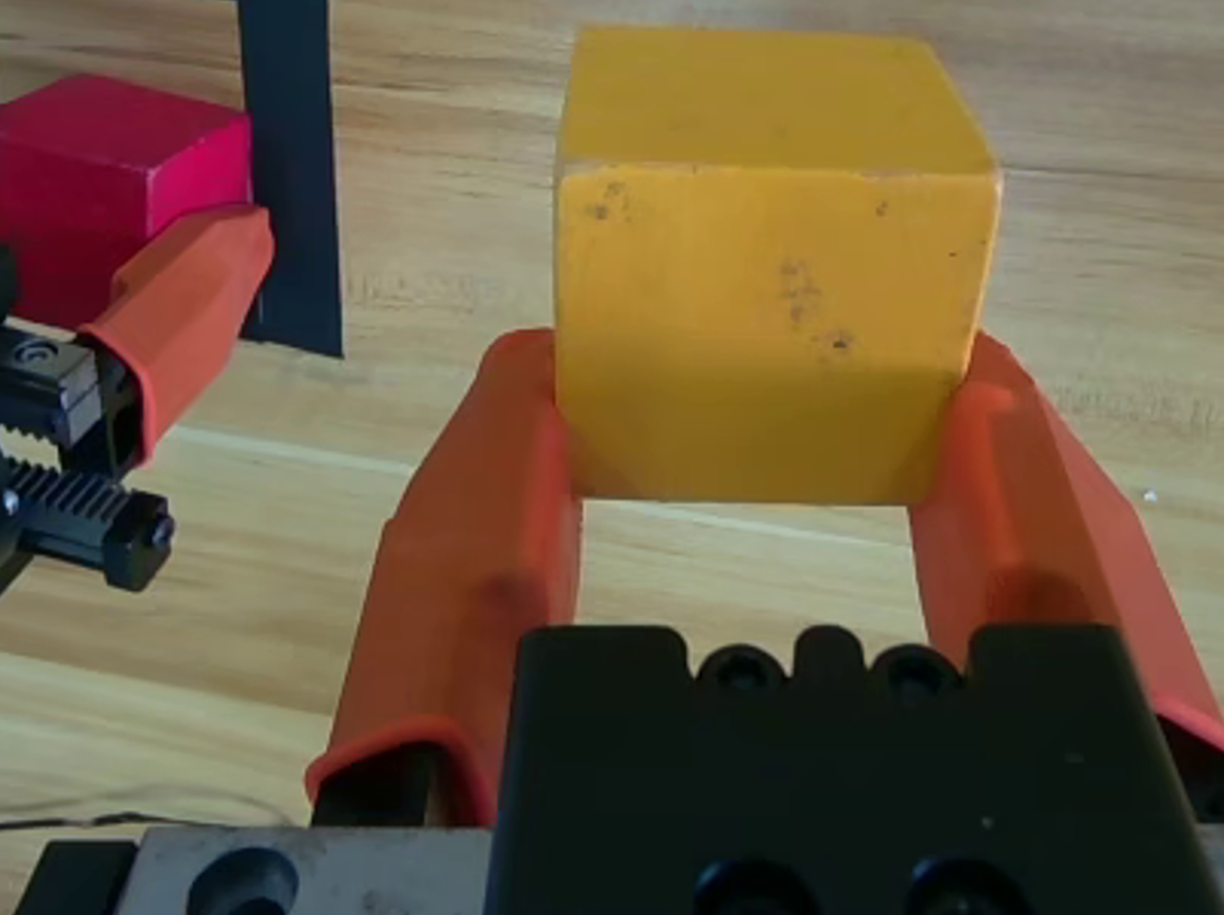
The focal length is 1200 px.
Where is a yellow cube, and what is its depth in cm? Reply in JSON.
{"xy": [776, 199], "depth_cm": 11.6}
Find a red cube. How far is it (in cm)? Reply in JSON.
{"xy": [77, 169], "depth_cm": 22.5}
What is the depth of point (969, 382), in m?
0.128
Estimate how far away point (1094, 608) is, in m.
0.097
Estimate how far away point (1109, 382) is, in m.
0.255
